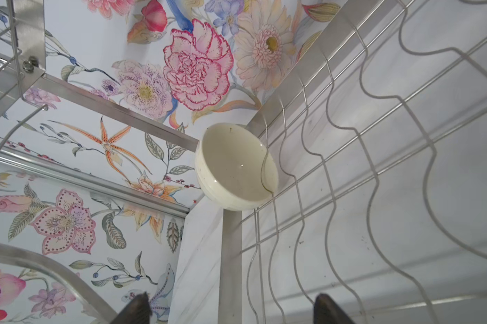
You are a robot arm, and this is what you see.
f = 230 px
- the cream bowl real width: 10.5 centimetres
- measured distance the cream bowl at pixel (231, 153) to the dish rack at pixel (430, 75): 21.3 centimetres
- depth order the cream bowl vs the dish rack at pixel (430, 75) - farther: The cream bowl
